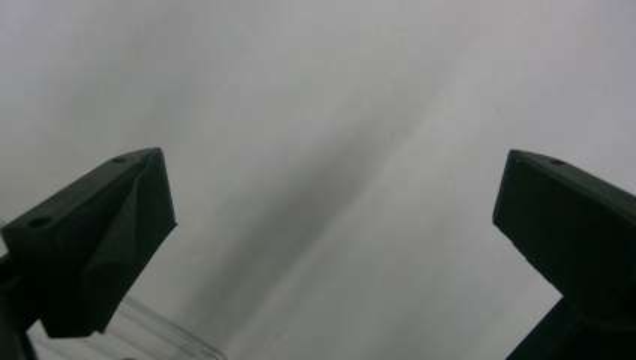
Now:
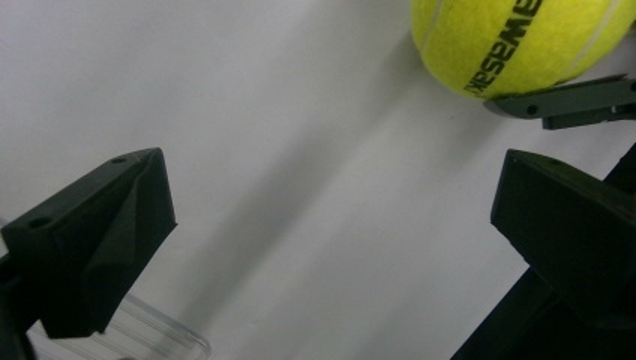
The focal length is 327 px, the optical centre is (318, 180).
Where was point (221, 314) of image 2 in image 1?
[239, 326]
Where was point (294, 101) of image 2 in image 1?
[322, 91]
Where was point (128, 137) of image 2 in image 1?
[138, 132]
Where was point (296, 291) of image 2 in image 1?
[321, 303]
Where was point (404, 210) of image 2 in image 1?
[442, 214]
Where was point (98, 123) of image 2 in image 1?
[106, 117]
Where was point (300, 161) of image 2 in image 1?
[328, 159]
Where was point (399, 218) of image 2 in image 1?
[437, 222]
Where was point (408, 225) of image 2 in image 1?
[447, 231]
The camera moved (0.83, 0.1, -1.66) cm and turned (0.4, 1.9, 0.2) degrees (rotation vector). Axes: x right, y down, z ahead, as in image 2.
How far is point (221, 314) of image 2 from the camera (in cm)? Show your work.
Match in image 1: (239, 326)
Lens distortion: small
Corrected for the turn = (239, 326) rotated by (-0.4, -1.9, -0.2) degrees = (228, 330)
Disparity in y = 330 - 314 = 16 px
Pixels from centre = 330 - 180 = 150 px
Depth = (focal length * move down - pixels from centre * move ahead) / disparity = (327 * 0.1 - 150 * (-1.66)) / 16 = (32.7 - (-249)) / 16 = 281.7 / 16 = 17.6 cm
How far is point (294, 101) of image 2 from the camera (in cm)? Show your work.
Match in image 1: (322, 91)
Lens distortion: small
Corrected for the turn = (322, 91) rotated by (-0.4, -1.9, -0.2) degrees = (311, 93)
Disparity in x = 311 - 294 = 17 px
Pixels from centre = 311 - 318 = -7 px
Depth = (focal length * move right - pixels from centre * move ahead) / disparity = (327 * 0.83 - (-7) * (-1.66)) / 17 = (271.41 - 11.62) / 17 = 259.79 / 17 = 15.3 cm
